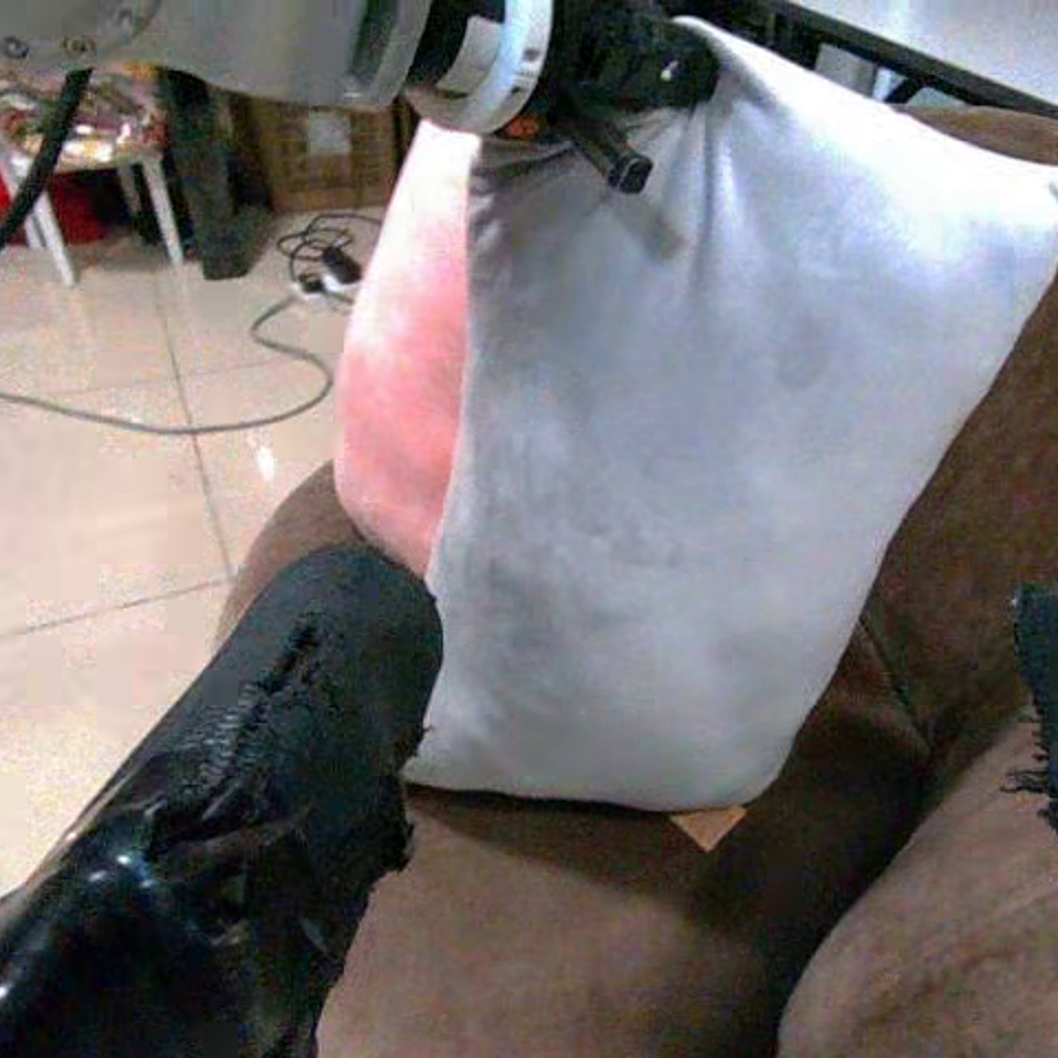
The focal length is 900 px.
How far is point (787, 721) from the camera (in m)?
0.501
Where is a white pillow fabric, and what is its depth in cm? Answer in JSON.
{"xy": [728, 369], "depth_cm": 38.9}
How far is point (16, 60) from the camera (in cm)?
20.3
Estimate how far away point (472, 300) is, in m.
0.414
